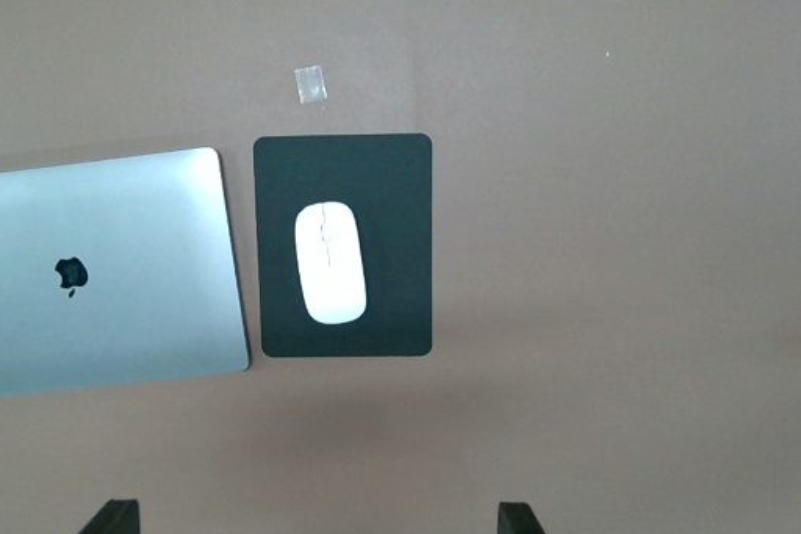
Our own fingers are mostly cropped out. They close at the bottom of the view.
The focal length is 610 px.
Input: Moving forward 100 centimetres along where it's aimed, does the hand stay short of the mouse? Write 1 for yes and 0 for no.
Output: 0
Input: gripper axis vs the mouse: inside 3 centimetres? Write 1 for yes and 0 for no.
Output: 0
